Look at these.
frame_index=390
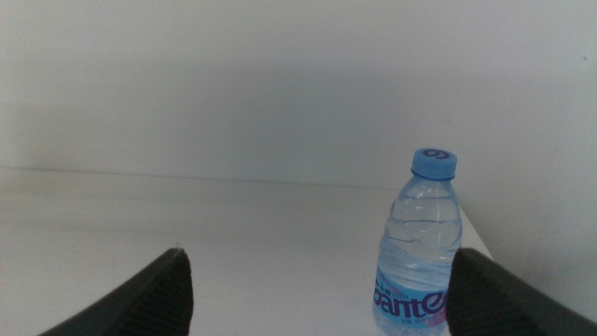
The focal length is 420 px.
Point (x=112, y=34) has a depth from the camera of 58.1 cm.
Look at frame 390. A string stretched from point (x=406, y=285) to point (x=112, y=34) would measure 50.2 cm.
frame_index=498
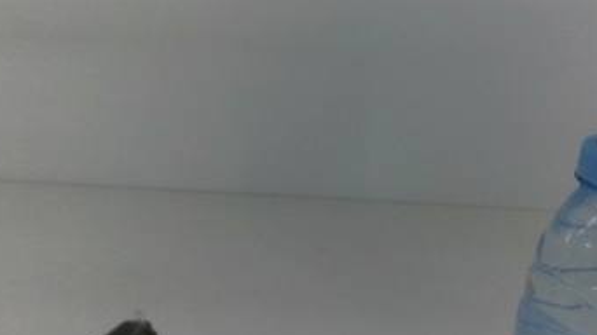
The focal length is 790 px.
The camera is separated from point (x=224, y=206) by 63.8 cm.
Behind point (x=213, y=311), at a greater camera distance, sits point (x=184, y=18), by 11.8 cm.
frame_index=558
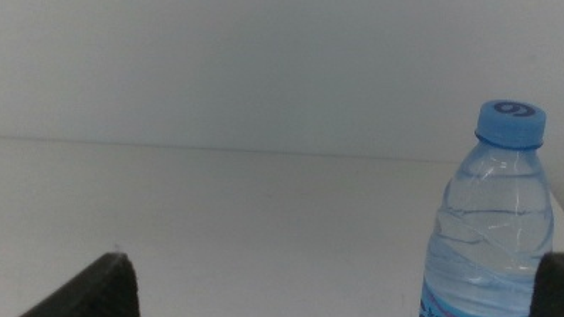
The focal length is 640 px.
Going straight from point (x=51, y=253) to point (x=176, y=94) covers 21.6 cm.
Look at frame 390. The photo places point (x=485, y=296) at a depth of 9.7 cm.
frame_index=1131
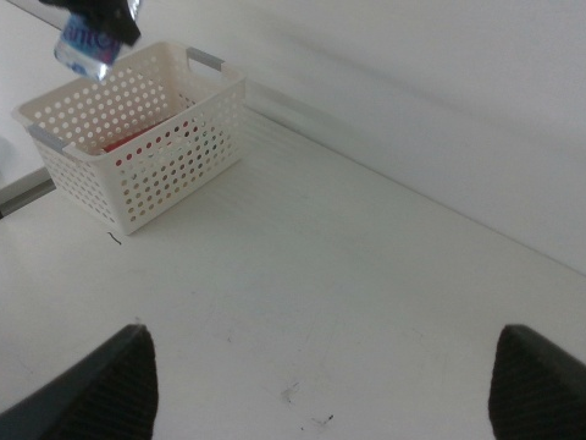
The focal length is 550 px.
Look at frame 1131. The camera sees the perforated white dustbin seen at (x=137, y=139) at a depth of 66.3 cm.
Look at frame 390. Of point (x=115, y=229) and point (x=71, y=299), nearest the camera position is point (x=71, y=299).
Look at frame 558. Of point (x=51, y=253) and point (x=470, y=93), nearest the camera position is point (x=51, y=253).
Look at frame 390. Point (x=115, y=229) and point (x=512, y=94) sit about 54.6 cm from each other.
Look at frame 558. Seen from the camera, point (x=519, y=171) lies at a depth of 31.3 cm.
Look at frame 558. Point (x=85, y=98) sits 64.8 cm from the camera.
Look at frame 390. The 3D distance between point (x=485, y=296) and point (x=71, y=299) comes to 39.7 cm.
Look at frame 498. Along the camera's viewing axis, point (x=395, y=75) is 60.9 cm out.
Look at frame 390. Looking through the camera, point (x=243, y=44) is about 57.6 cm away.
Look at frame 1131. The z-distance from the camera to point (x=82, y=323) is 65.1 cm.
